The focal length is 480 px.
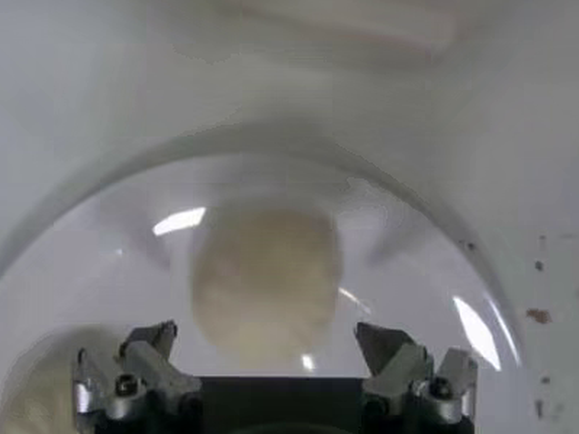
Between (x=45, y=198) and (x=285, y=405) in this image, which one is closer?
(x=285, y=405)

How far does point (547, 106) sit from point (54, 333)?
327 millimetres

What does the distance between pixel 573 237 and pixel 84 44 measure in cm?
32.2

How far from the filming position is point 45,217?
0.263 metres

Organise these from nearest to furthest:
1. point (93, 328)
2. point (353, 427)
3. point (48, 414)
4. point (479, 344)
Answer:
point (353, 427) < point (48, 414) < point (93, 328) < point (479, 344)

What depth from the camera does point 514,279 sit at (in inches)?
11.98

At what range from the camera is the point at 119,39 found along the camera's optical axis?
276 mm

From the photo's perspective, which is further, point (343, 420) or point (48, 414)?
point (48, 414)

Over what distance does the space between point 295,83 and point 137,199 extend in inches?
4.66

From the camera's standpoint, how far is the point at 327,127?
0.957 feet

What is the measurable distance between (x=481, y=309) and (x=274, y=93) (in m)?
0.173

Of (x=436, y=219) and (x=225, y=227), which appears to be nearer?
(x=225, y=227)

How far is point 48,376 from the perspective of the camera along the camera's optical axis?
0.749ft

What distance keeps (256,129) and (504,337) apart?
0.610 feet

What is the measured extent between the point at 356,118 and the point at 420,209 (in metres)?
0.068

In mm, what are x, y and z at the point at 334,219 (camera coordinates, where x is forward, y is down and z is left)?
(270, 2, -24)

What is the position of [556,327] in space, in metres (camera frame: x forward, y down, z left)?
(0.306, 0.068, -0.163)

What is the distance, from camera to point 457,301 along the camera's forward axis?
0.280 metres

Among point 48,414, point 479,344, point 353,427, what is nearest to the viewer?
point 353,427

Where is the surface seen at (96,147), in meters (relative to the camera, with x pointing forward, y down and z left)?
(0.270, -0.041, 0.114)

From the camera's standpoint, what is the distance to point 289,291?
269 millimetres

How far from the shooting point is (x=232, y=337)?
0.269 meters

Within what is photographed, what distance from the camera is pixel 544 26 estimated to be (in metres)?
0.318
